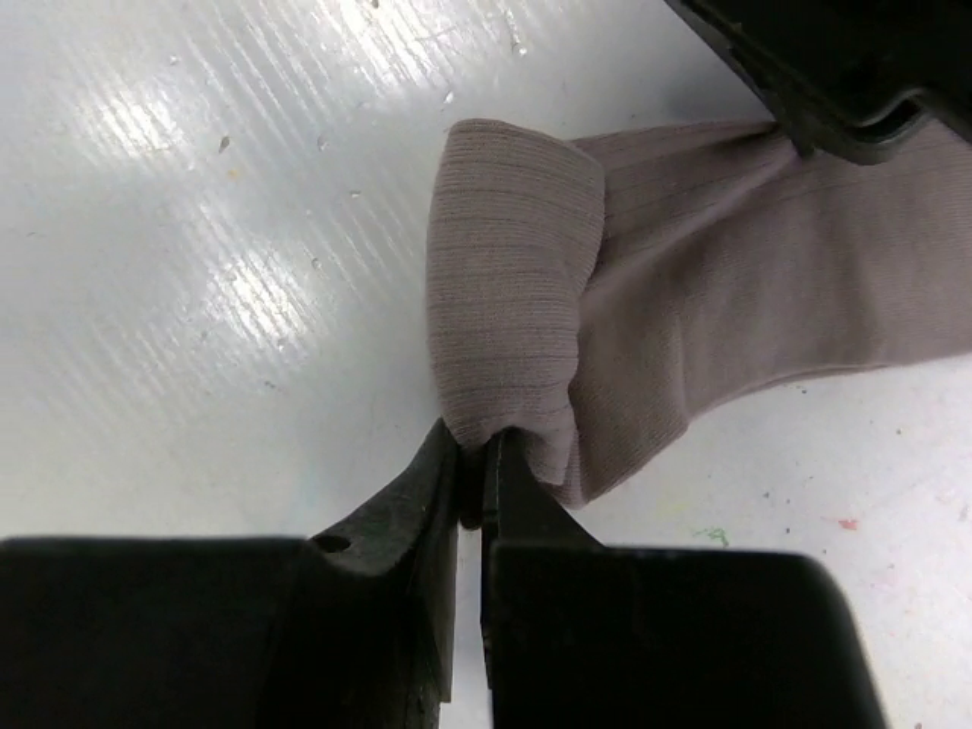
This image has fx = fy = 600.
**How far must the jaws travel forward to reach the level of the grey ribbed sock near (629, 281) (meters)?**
0.035m.

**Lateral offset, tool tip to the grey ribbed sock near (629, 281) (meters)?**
Right by 0.039m.

